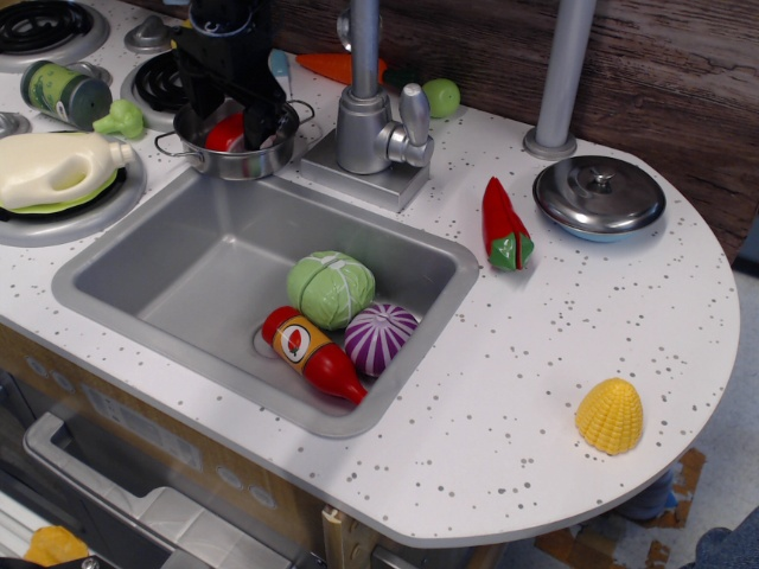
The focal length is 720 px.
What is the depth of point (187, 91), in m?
0.551
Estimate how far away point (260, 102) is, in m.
0.516
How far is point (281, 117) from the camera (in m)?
0.521
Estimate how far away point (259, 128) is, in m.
0.526
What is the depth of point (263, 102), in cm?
51.6
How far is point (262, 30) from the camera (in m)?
0.499
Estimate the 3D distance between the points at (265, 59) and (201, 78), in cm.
5.8
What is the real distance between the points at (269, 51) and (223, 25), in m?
0.061
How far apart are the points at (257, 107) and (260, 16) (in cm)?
6.3
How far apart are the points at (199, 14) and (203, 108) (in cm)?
11.6
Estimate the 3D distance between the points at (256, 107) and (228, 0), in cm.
8.6
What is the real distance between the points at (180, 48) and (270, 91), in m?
0.085
